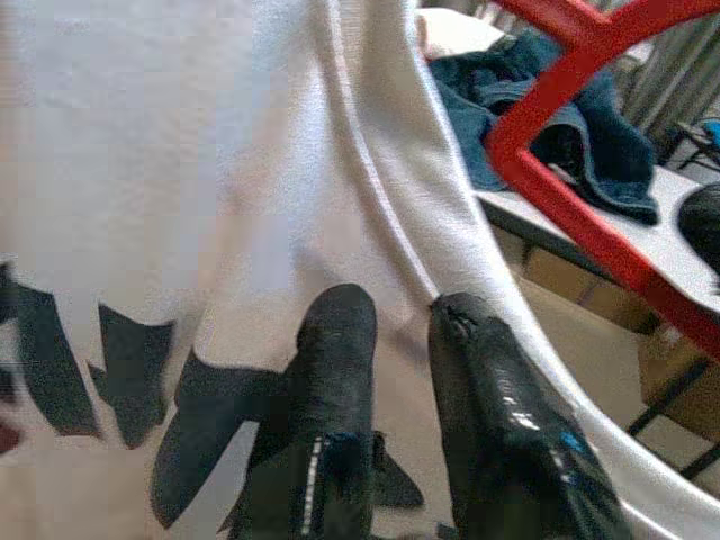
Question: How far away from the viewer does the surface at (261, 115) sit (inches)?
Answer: 3.8 in

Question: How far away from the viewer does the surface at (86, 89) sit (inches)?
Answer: 3.9 in

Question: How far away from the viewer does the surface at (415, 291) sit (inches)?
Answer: 4.2 in

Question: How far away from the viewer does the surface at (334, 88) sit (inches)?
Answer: 3.7 in

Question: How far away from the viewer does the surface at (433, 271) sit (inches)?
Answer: 4.1 in

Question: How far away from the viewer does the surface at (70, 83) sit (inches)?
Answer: 3.9 in

